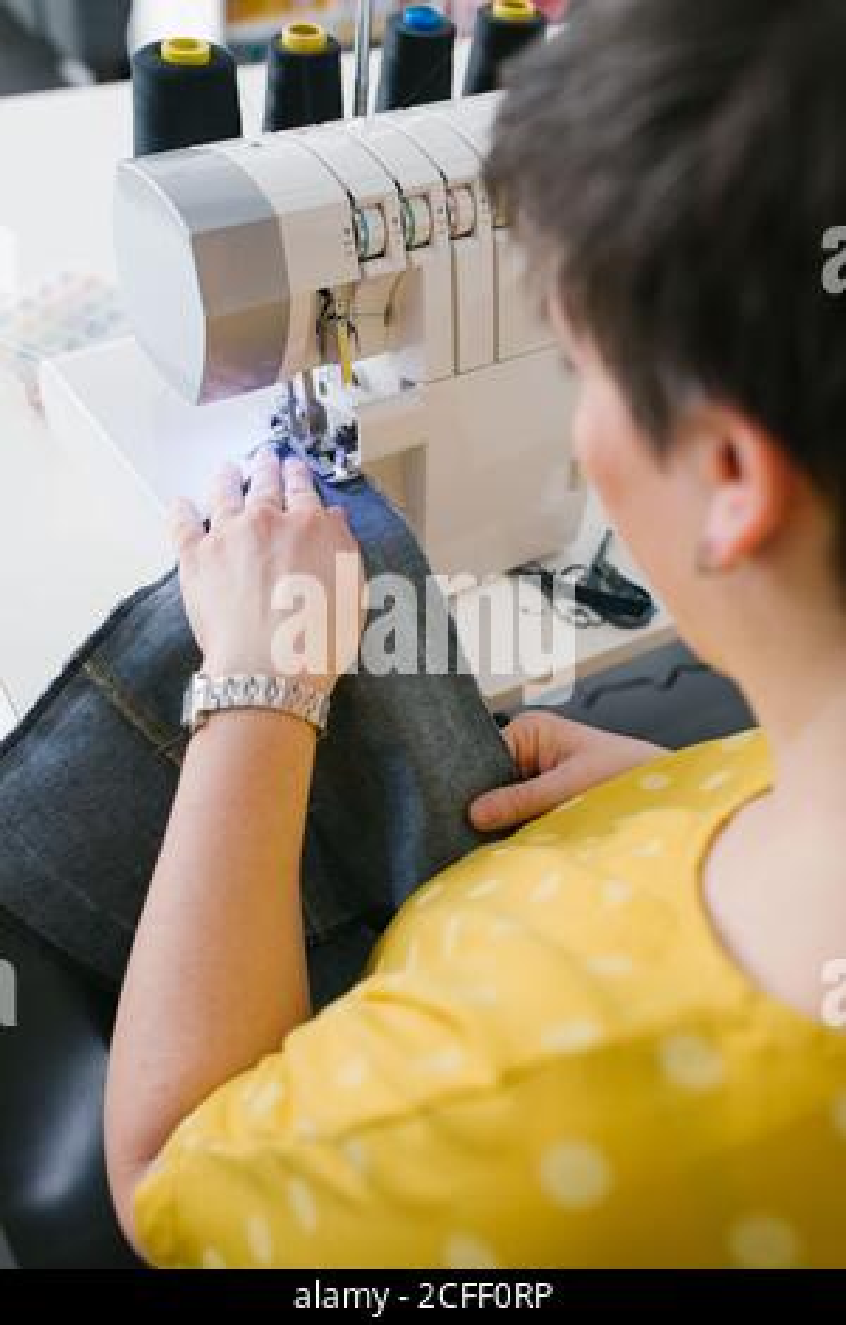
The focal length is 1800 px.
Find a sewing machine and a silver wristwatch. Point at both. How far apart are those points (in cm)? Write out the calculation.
Sewing machine: pixel (339, 331), depth ~ 87.2 cm
Silver wristwatch: pixel (255, 697), depth ~ 76.9 cm
Gap across the image ~ 17.8 cm
Depth gap = 87.2 - 76.9 = 10.3 cm
Total distance = sqrt(gap across the image**2 + depth gap**2) = sqrt(17.8**2 + 10.3**2) = 20.6 cm
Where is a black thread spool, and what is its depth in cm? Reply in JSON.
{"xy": [184, 94], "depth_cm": 89.1}
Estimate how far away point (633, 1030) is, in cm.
62.6
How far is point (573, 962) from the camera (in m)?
0.650
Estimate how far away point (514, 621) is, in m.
1.009
